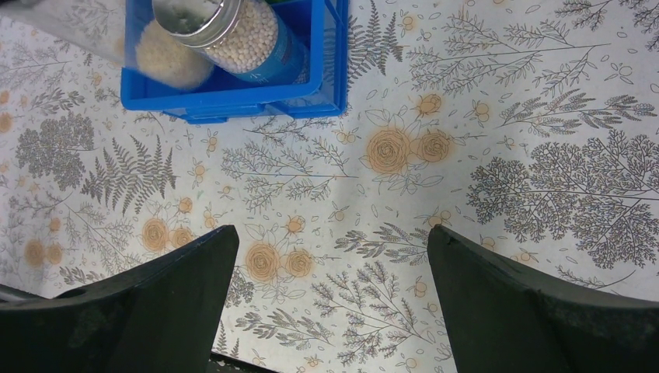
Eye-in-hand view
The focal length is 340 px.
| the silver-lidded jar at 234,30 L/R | left |
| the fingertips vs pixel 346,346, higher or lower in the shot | higher |
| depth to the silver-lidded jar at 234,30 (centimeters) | 22.3 |
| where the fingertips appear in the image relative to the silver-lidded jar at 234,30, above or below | below |
